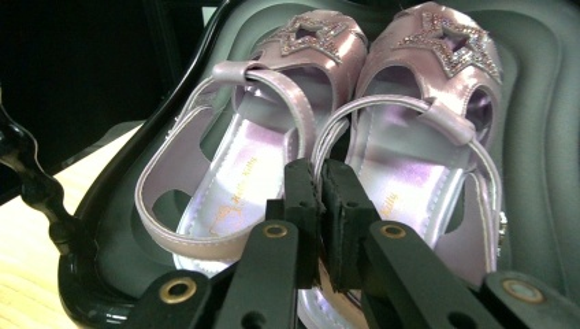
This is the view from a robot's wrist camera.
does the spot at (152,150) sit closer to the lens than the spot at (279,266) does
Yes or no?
No
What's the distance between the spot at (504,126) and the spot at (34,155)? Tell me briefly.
The distance is about 23.9 cm.
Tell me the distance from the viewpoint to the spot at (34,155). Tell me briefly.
Approximately 13.5 cm.
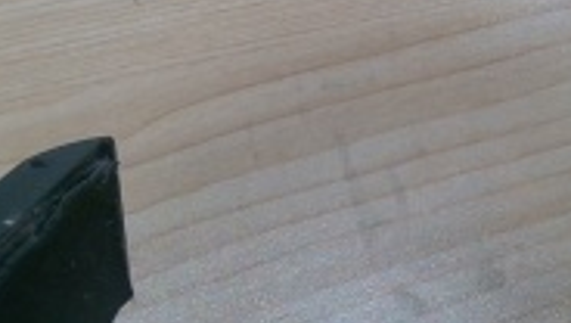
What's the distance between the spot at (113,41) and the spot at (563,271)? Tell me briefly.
The distance is about 11.7 cm.
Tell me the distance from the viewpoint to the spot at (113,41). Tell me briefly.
Approximately 17.0 cm.
